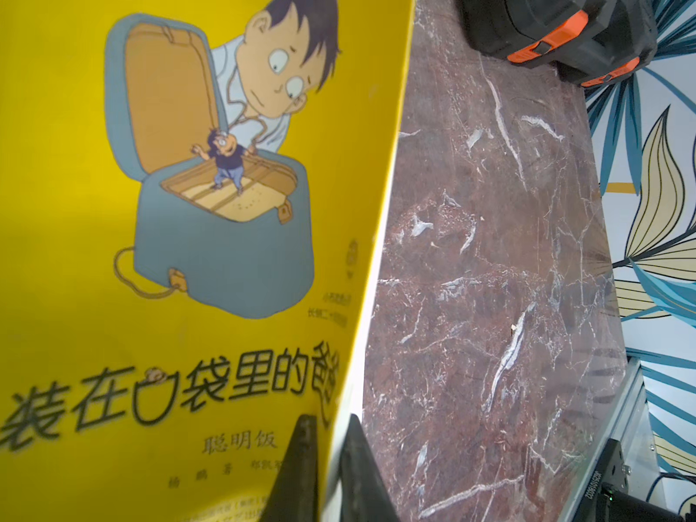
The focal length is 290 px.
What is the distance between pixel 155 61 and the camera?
0.335 feet

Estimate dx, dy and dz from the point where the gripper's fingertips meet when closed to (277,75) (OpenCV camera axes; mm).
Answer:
(-23, -125, 28)

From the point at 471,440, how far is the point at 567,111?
0.44 m

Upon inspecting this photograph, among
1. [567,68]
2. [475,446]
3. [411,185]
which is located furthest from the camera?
[567,68]

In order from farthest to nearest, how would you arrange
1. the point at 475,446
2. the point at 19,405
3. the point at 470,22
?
the point at 470,22 > the point at 475,446 > the point at 19,405

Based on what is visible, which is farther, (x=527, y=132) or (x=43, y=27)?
(x=527, y=132)

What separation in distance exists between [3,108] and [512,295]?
339 millimetres

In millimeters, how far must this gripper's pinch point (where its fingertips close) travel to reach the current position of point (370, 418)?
85

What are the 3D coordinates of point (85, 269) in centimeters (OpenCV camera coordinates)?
(-8.3, 0.3, 8.5)

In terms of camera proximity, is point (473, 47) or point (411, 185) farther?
point (473, 47)

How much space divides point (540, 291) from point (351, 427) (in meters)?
0.32

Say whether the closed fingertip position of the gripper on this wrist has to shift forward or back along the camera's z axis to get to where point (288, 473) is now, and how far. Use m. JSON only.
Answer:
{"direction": "back", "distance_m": 0.028}

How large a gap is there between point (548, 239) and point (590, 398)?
21.0 cm

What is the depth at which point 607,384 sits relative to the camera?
1.487 feet

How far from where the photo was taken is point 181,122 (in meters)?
0.10

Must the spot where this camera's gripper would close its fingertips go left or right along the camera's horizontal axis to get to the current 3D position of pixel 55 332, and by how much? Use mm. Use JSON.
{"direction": "left", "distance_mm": 79}

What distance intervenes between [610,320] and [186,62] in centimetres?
62.3

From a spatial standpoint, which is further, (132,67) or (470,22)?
(470,22)

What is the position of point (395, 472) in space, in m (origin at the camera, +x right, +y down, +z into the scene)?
(0.028, 0.119, 0.179)

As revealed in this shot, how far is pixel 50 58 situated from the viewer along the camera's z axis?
0.278ft

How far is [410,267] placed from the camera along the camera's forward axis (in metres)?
0.20

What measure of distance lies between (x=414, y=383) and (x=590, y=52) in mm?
379

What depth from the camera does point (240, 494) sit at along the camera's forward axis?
0.307 feet

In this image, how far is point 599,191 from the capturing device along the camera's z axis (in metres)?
0.50

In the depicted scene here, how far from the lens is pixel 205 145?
109 mm

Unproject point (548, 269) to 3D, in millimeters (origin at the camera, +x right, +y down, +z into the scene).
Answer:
(225, 9, 350)

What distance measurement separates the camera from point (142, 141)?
0.10 metres
